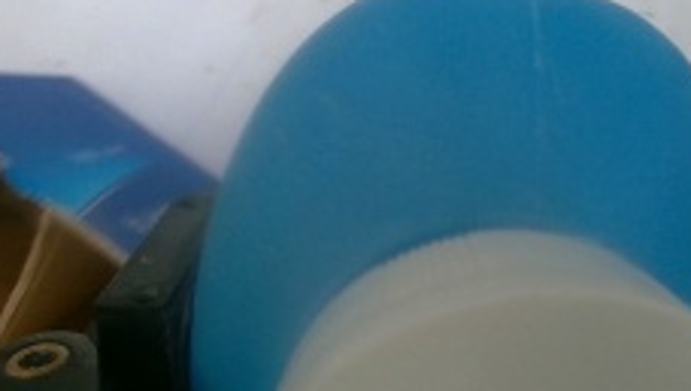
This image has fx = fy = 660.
By my estimate, the point at (662, 192) is 8.7 cm from the camera.
The estimated depth of the point at (310, 259) from the camera is 8.6 cm.
The point at (556, 83) has a depth from the camera of 9.0 cm.
Measured in 3D, the distance from the point at (310, 259) to the point at (556, 83) is 4.1 cm.
The point at (619, 92) sits 9.1 cm from the camera.
Measured from the camera, the point at (498, 153) is 8.5 cm away.
The point at (662, 192) lies at a distance from the point at (498, 153) of about 2.3 cm.
